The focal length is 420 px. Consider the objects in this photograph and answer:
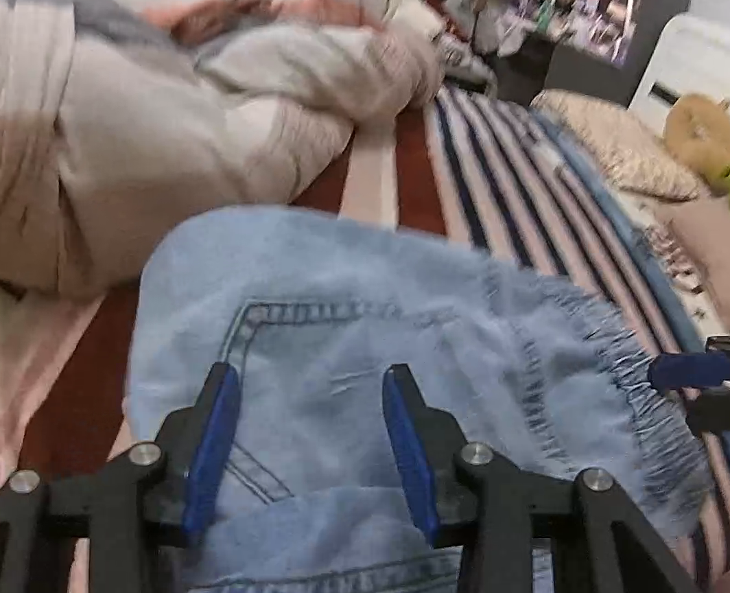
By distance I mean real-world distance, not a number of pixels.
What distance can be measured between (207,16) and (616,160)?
3.239 ft

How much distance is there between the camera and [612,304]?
542 mm

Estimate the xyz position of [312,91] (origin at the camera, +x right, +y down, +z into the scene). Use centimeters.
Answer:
(-6.9, -29.1, 54.6)

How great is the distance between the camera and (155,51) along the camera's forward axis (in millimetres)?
295

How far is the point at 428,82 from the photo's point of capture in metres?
0.805

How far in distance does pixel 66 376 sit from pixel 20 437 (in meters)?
0.068

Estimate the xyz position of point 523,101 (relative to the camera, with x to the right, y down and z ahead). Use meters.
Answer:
(0.705, -0.812, 1.577)

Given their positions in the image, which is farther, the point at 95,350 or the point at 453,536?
the point at 95,350

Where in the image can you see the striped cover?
(519,160)

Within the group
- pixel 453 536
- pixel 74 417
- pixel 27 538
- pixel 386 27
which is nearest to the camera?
pixel 27 538

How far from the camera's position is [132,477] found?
0.066m

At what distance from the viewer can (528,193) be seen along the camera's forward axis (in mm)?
750

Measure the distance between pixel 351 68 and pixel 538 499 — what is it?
2.124 feet

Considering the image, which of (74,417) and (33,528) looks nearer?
(33,528)

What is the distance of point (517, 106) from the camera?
1241mm

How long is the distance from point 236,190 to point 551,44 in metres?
1.480

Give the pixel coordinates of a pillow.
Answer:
(621, 140)

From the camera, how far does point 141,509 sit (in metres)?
0.061

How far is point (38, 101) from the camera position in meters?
0.211
